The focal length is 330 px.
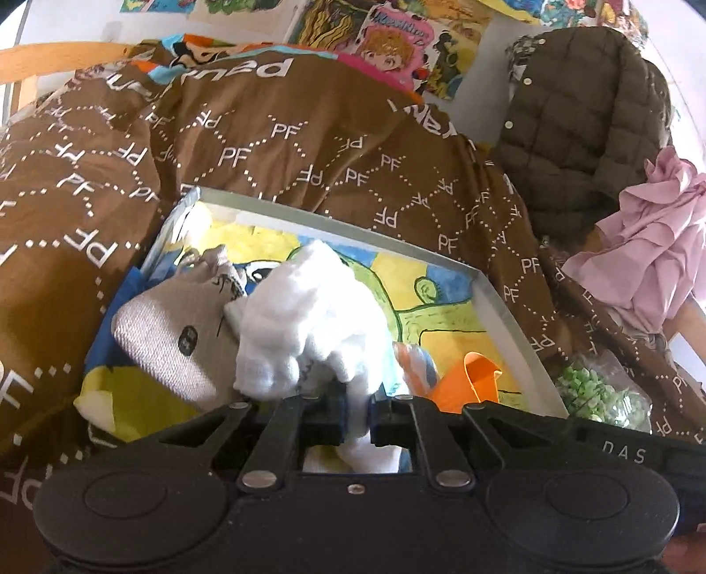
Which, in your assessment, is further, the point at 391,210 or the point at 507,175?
the point at 507,175

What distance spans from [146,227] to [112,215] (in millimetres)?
33

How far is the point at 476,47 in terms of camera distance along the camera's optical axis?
0.766 meters

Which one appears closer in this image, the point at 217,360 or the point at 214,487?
the point at 214,487

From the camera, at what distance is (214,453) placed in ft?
0.216

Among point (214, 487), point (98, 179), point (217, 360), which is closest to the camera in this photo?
point (214, 487)

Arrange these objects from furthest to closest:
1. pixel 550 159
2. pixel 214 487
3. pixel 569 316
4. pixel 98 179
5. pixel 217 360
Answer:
pixel 550 159 → pixel 569 316 → pixel 98 179 → pixel 217 360 → pixel 214 487

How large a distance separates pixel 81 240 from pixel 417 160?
1.537ft

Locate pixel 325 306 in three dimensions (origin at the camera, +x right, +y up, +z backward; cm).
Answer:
(-1.2, -0.1, -12.1)

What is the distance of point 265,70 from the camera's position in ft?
1.343

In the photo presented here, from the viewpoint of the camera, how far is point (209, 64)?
43.2 cm

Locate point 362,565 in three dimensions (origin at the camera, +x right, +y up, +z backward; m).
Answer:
(0.001, -0.039, -0.038)

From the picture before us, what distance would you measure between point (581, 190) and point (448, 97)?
1.778 ft

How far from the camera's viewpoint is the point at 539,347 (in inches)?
13.53

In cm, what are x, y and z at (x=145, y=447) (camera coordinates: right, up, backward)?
(-5.1, -3.4, -6.3)

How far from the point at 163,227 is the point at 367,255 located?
0.218 meters

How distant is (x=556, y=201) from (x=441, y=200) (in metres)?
0.369

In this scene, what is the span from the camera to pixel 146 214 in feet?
0.733

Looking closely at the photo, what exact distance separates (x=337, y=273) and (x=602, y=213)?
0.729 m

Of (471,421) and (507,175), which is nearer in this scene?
(471,421)

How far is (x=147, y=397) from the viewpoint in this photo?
0.128 metres

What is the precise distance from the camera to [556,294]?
479mm

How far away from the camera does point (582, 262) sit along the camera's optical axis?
52.0cm
